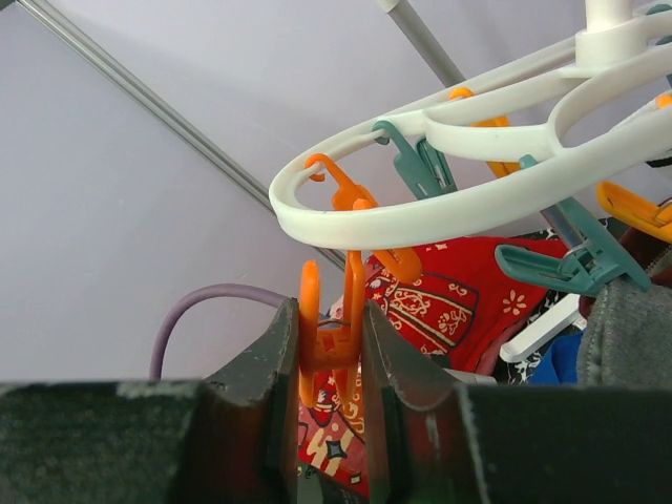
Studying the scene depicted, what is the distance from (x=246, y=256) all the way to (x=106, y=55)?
0.509 metres

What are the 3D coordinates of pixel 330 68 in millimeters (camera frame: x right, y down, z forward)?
(-16, -301, 656)

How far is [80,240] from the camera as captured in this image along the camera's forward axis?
788mm

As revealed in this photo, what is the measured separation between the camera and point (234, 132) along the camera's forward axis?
2.908 ft

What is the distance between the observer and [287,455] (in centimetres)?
6.6

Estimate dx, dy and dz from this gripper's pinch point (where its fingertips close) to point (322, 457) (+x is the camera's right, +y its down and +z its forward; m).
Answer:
(-0.025, 0.288, 0.477)

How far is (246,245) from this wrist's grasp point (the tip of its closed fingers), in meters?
0.875

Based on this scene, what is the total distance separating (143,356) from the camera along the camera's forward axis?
0.821 metres

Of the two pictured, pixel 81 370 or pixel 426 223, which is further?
pixel 81 370

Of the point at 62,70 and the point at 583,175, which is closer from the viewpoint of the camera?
the point at 583,175

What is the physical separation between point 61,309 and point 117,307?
0.092 meters

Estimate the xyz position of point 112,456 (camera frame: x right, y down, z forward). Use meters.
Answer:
(-0.017, 0.015, 0.030)

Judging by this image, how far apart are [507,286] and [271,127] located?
21.11 inches

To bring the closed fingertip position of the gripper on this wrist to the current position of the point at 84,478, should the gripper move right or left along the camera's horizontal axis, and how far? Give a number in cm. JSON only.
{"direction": "left", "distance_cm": 1.7}

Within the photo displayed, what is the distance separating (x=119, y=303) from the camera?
2.658 ft

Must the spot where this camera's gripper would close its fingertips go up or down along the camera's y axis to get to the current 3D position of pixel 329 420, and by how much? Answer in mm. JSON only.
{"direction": "down", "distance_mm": 240}

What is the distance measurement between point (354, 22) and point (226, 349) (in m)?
0.700

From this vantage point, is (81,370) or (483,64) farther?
(81,370)

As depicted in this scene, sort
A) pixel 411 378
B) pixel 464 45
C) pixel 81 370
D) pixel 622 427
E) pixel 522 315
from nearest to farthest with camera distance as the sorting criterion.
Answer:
pixel 622 427 → pixel 411 378 → pixel 464 45 → pixel 522 315 → pixel 81 370

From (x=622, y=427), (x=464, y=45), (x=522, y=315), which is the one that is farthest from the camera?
(x=522, y=315)

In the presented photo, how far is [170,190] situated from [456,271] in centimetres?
63.1

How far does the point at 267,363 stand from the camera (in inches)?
3.45

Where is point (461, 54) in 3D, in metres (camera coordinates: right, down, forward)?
(0.164, -0.274, 0.553)

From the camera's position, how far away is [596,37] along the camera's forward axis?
0.594ft

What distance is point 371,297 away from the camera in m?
0.733

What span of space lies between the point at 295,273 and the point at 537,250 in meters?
0.595

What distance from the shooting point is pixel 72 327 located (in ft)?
2.493
